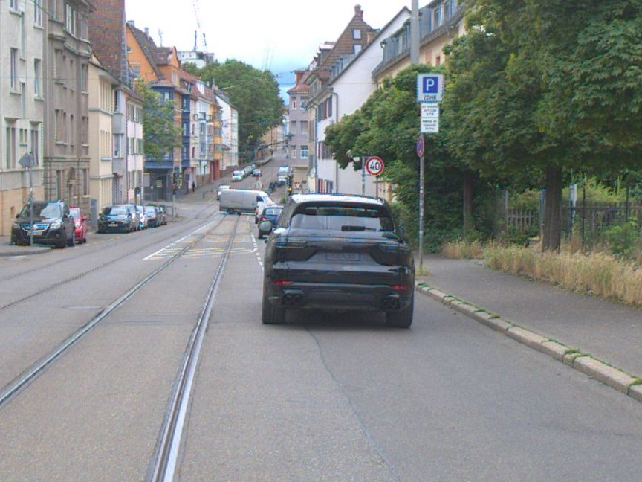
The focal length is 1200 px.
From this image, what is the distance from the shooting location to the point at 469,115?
917 inches

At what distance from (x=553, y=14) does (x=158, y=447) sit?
11691 millimetres

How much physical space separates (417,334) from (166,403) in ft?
20.2

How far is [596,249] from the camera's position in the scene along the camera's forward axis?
939 inches

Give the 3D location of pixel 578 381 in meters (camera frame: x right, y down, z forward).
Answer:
(2.41, 1.25, 11.26)

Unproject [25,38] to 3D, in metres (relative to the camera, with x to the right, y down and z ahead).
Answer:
(-14.01, -9.14, 56.81)

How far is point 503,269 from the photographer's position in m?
26.6

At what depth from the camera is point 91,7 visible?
257 feet

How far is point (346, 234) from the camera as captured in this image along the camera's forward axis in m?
14.7

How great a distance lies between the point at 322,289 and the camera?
14.6 m

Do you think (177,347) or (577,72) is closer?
(177,347)

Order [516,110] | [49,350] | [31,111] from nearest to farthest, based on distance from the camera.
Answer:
[49,350]
[516,110]
[31,111]

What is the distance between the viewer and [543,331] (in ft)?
47.8

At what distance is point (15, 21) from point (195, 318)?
38.8 metres

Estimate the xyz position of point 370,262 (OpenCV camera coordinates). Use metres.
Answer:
(0.61, 0.24, 14.69)

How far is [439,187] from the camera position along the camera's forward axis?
35711mm

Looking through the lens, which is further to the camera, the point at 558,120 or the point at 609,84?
the point at 558,120

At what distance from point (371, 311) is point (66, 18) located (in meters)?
61.4

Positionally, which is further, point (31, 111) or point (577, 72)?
point (31, 111)

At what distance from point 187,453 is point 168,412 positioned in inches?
59.2

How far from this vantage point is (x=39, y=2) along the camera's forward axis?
58.5 metres

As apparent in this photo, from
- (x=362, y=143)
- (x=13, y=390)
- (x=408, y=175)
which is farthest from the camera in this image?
(x=362, y=143)

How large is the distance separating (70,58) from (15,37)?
21.7 m
